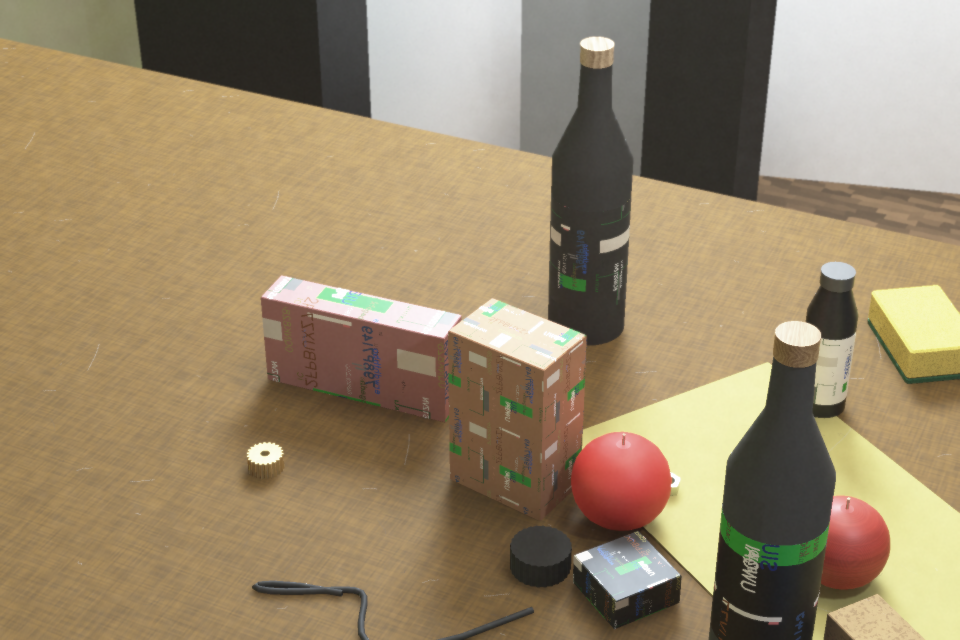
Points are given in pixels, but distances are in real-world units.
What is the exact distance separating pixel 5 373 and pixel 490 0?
2.270 m

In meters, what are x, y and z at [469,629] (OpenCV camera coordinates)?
(-0.008, 0.241, 1.302)

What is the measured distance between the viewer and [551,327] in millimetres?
1373

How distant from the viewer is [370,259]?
69.40 inches

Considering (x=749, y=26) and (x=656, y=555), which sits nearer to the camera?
(x=656, y=555)

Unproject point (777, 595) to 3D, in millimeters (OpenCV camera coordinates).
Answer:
(210, 194, 1179)

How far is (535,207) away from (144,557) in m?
0.670

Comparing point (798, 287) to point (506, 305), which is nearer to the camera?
point (506, 305)

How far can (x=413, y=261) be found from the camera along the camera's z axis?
1.759 metres

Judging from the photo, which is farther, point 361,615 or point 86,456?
point 86,456

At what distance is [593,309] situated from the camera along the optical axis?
160.5 centimetres

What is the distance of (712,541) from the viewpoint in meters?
1.383

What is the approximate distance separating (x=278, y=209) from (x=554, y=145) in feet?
5.459

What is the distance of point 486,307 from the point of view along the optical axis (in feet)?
4.587

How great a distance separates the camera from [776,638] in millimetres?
1202

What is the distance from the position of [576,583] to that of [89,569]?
15.59 inches

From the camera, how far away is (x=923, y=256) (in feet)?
5.795
